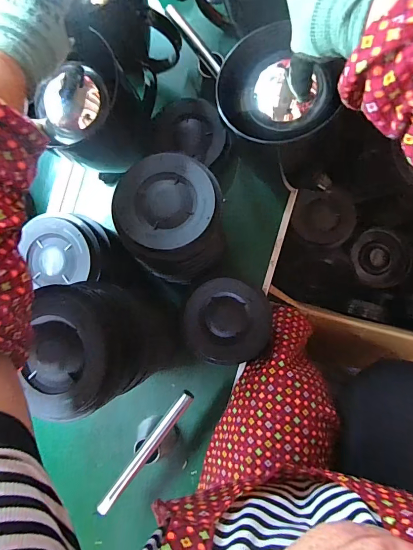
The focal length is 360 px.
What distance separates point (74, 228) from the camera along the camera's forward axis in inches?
17.14

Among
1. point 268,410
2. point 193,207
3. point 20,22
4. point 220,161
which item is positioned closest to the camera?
point 20,22

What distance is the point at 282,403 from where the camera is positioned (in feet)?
1.452

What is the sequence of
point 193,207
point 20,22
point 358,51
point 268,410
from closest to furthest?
1. point 358,51
2. point 20,22
3. point 193,207
4. point 268,410

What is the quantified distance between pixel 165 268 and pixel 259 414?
0.229m

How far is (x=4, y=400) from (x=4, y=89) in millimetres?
237

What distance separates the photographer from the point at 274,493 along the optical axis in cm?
32.9

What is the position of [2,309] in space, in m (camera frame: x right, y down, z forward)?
(-0.137, 0.023, 0.238)

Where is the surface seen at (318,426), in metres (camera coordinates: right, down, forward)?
(0.140, 0.189, 0.443)

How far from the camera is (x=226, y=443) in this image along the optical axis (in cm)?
47.5

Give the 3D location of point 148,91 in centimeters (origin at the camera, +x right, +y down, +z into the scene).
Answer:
(-8.4, -26.5, 51.3)

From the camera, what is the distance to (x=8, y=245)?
26.8 cm

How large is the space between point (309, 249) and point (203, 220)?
316 millimetres

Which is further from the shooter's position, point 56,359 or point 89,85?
point 89,85

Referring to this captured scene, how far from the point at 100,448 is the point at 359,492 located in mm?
399

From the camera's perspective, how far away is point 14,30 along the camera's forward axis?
0.290 meters

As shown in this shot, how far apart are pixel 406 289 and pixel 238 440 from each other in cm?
44.8

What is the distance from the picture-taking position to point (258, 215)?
532mm

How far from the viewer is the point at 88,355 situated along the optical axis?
0.311m

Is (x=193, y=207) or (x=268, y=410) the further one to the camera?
(x=268, y=410)

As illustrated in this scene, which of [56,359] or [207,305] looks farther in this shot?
[207,305]

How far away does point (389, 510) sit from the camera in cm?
27.7

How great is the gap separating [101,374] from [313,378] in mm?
301
